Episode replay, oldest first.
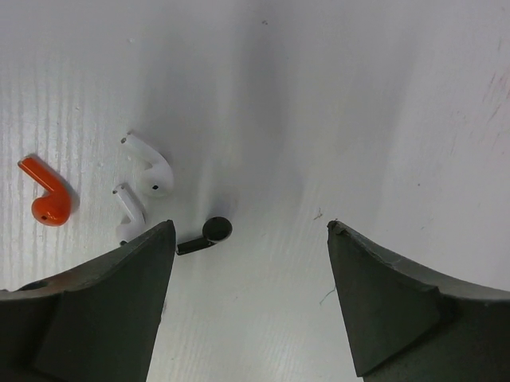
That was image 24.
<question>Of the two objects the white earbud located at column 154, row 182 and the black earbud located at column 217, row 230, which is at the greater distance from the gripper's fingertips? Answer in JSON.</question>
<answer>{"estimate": "white earbud"}</answer>
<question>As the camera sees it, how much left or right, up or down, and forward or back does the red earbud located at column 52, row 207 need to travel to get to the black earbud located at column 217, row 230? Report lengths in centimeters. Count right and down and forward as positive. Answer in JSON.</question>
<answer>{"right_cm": 7.0, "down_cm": 1.3, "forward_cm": 2.6}</answer>
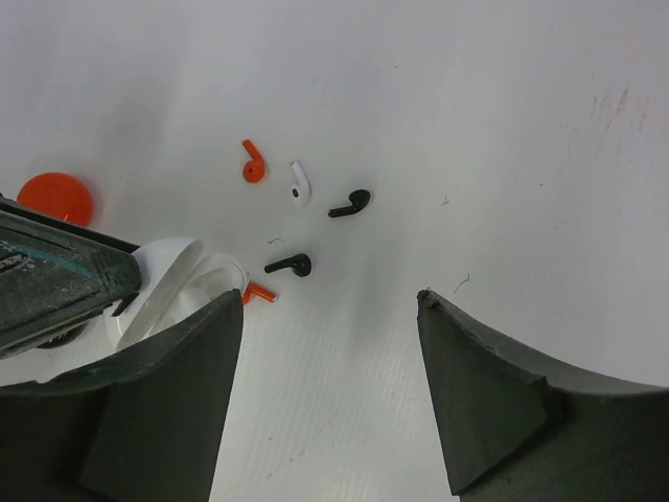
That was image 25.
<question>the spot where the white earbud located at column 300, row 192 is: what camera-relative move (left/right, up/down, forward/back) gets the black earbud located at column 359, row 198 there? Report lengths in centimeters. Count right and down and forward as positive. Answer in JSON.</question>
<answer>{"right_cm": -4.1, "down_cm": -0.4, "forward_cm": 0.4}</answer>
